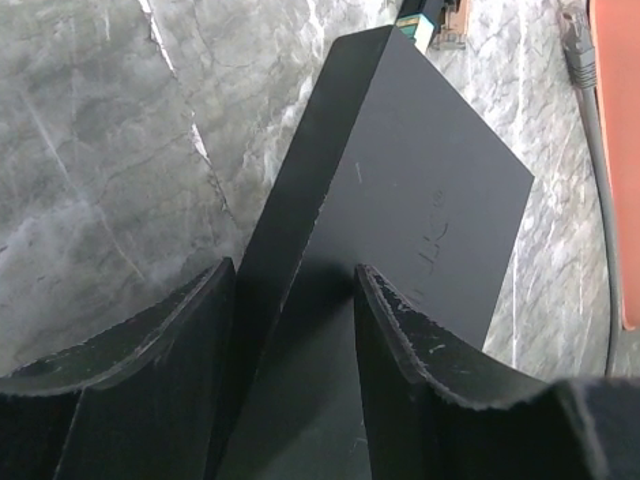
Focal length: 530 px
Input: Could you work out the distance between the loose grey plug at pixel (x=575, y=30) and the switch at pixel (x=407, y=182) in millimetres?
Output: Estimated: 170 millimetres.
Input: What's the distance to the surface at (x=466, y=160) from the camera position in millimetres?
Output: It's roughly 186 millimetres from the lens.
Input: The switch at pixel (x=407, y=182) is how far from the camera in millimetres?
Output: 165 millimetres from the camera.
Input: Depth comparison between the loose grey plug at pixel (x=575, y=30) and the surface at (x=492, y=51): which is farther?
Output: I'd go with the loose grey plug at pixel (x=575, y=30).
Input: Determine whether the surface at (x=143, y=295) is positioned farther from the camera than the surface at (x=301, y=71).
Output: No.
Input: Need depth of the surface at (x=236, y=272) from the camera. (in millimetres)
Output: Maybe 156 millimetres.
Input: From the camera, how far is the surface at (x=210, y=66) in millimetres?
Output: I'd estimate 143 millimetres.
